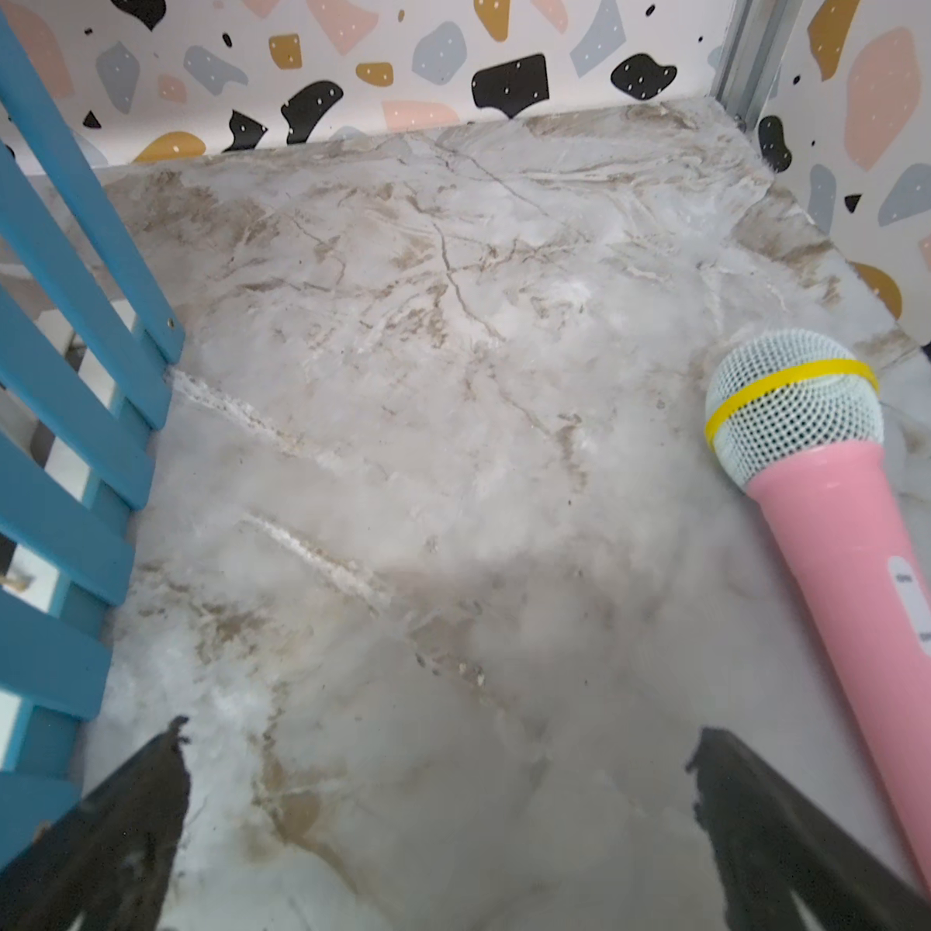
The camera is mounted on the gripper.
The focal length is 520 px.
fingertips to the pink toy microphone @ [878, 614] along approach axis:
4.8 centimeters
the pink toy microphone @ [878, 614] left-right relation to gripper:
right
